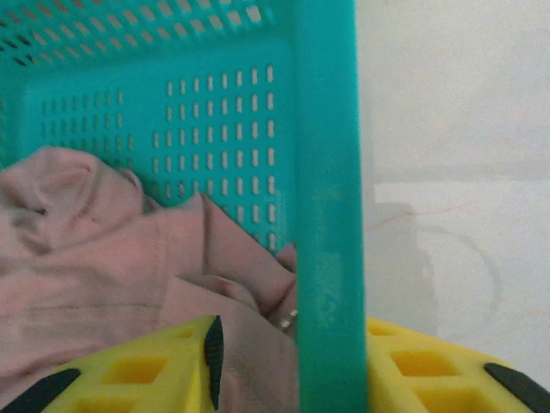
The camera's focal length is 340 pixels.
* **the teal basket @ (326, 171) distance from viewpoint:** 65 mm
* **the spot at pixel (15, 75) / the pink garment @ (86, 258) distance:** 149 mm
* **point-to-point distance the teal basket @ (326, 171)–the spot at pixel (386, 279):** 112 mm
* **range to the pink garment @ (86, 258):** 161 mm
